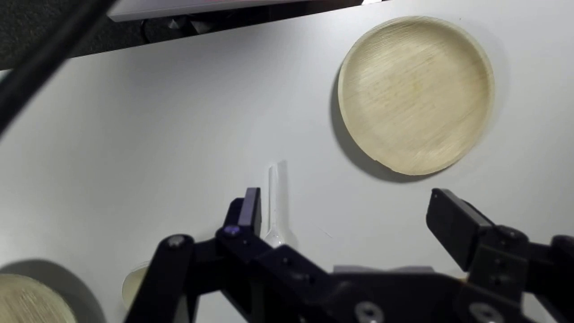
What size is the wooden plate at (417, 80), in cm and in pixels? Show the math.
Real size ≈ 24.1 cm
Edges: (376, 160), (453, 25)
Size in the image = √((453 - 376)² + (160 - 25)²) = 155 px
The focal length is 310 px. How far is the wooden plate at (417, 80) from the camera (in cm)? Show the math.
Distance from the camera = focal length · real size / size in the image = 310 · 24.1 / 155 = 48.2 cm
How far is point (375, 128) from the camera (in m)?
0.506
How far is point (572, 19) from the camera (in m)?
0.510
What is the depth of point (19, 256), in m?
0.508
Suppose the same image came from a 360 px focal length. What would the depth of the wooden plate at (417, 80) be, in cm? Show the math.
Distance from the camera = focal length · real size / size in the image = 360 · 24.1 / 155 = 56.0 cm
